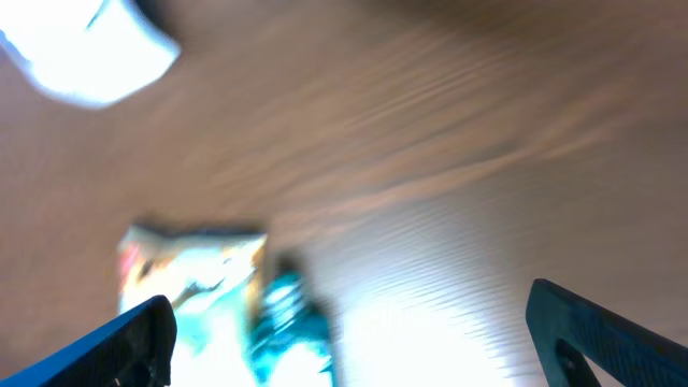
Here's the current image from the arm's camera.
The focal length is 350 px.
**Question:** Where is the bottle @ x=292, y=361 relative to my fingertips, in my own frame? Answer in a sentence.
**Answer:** The three-part move needed to put the fingertips on the bottle @ x=292, y=361 is 41 mm to the left, 178 mm down and 133 mm forward.

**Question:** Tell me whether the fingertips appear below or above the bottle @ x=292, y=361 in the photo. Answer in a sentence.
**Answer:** The fingertips appear above the bottle @ x=292, y=361 in the photo.

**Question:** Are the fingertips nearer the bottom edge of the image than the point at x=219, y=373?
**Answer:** No.

